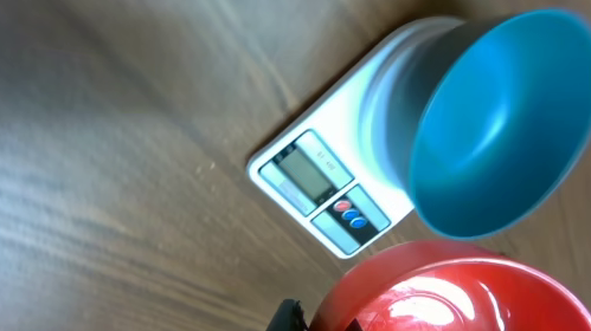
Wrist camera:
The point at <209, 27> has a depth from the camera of 0.261 m.
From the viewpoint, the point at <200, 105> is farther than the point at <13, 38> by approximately 0.050 m.
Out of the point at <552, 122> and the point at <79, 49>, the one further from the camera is the point at <552, 122>.
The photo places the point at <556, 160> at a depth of 0.297 m.
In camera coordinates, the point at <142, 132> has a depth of 0.274 m.
